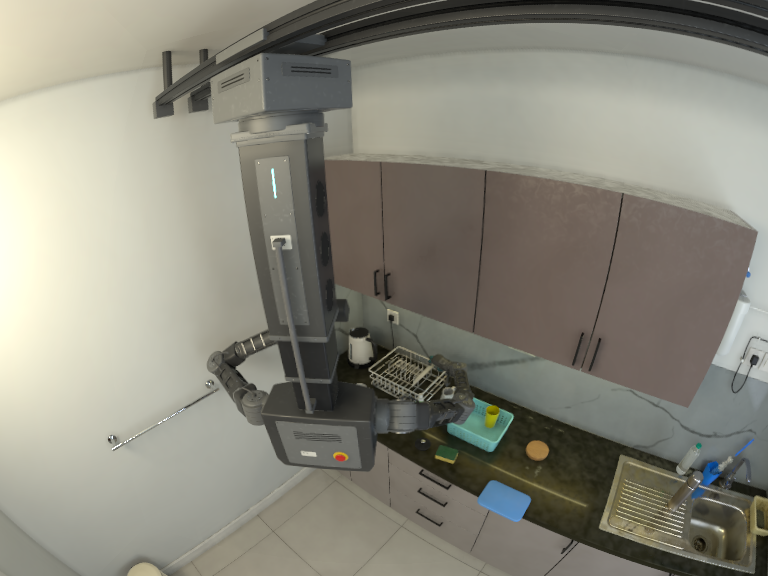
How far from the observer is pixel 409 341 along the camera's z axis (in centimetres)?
214.9

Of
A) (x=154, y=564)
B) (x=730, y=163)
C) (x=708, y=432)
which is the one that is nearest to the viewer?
(x=730, y=163)

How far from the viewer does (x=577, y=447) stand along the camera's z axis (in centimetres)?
144.8

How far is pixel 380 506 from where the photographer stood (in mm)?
2071

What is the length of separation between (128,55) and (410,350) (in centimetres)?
207.0

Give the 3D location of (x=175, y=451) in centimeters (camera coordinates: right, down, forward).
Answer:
(-105.2, 82.5, 142.3)

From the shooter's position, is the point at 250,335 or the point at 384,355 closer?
the point at 250,335

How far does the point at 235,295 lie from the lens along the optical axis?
5.074 feet

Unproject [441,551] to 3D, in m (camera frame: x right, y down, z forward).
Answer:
(0.357, 1.636, 1.736)

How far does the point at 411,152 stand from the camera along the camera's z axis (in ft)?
5.41

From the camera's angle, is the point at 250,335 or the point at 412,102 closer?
the point at 412,102

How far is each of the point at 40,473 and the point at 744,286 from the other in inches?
117.45

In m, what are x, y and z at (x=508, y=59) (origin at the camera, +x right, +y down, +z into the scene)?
(0.509, -0.935, 1.165)

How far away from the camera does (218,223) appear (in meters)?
1.38

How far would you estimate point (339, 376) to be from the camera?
2.07 metres

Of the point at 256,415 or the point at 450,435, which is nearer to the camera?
the point at 256,415

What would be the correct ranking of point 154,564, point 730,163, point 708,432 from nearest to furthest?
point 730,163, point 708,432, point 154,564

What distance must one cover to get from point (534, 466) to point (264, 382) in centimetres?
145.9

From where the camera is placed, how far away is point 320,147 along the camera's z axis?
739 mm

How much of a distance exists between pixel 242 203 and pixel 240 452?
4.549 feet

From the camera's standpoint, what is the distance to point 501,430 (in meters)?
1.62

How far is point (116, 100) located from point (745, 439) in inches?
118.87

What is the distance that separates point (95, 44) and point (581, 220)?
1.49m
